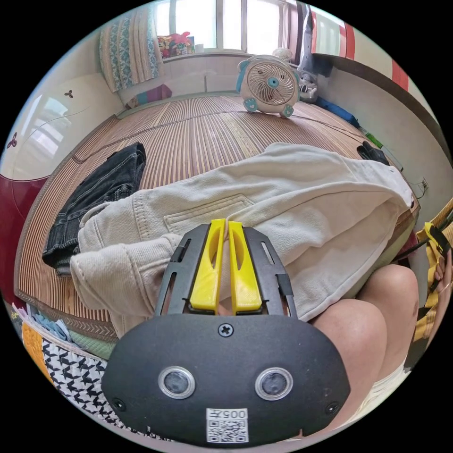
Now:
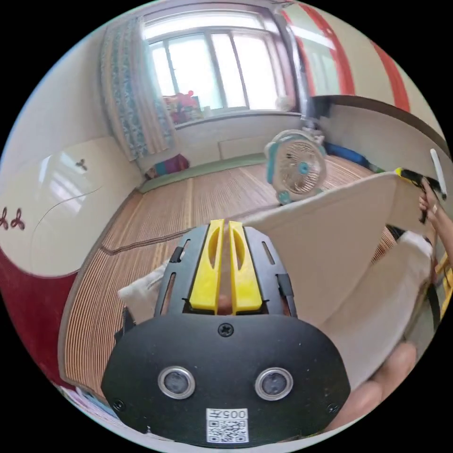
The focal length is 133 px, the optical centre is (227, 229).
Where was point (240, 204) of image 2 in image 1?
[216, 110]
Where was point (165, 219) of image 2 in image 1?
[138, 126]
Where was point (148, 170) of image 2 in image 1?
[129, 101]
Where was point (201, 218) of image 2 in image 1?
[174, 119]
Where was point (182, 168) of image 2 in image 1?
[164, 97]
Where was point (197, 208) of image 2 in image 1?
[171, 115]
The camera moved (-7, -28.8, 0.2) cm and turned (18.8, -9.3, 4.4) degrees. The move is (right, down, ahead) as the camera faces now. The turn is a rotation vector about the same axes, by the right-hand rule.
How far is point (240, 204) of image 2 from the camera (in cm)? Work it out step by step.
Same point in image 1: (216, 110)
Lens distortion: too large to triangulate
Depth by eye: about 72.4 cm
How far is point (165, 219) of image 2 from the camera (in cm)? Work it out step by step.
Same point in image 1: (138, 126)
Lens distortion: too large to triangulate
Depth by eye: about 75.6 cm
